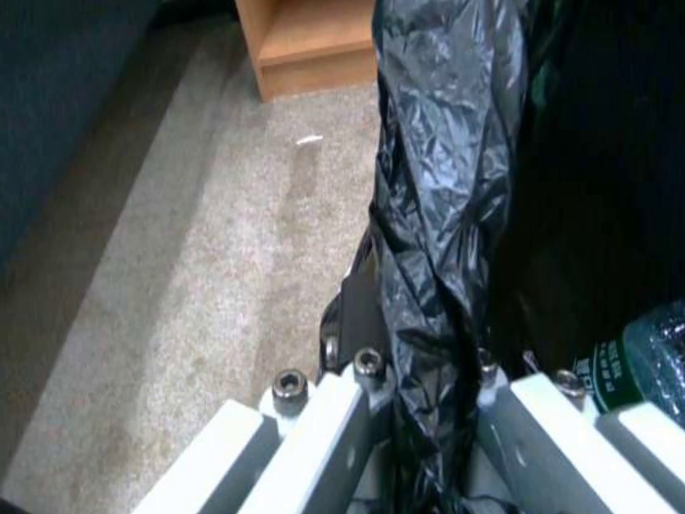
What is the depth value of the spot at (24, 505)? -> Its depth is about 487 mm.
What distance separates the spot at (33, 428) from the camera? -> Close to 540 mm.
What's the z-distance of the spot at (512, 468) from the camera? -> Its depth is about 86 mm.
